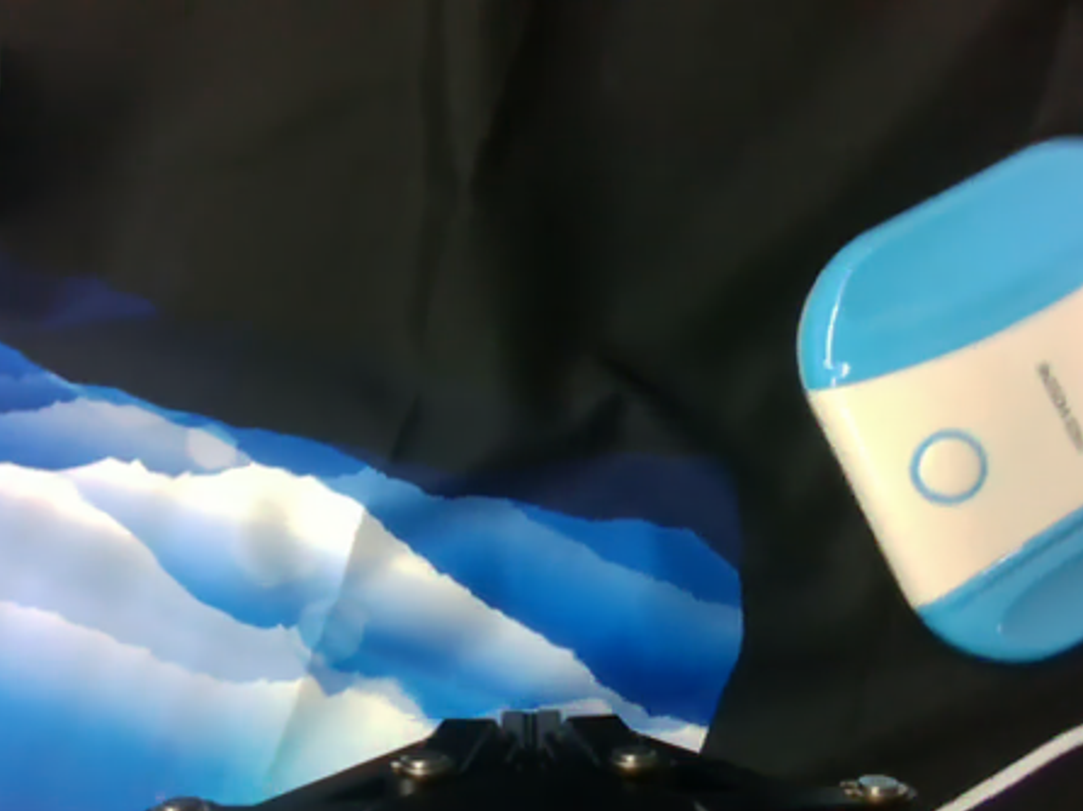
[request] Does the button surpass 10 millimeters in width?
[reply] Yep
